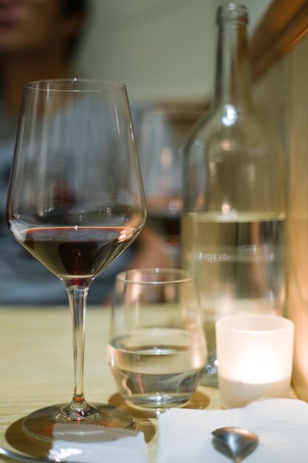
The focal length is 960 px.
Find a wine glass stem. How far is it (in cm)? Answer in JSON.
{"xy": [78, 340], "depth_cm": 63.7}
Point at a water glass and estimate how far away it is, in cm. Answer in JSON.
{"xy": [156, 338], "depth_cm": 68.0}
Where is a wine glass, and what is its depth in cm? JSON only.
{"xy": [74, 206], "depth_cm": 61.2}
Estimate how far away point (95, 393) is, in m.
0.702
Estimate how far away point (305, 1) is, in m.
0.668
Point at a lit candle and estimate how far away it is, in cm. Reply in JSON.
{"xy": [253, 357], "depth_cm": 65.6}
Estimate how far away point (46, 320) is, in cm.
92.0
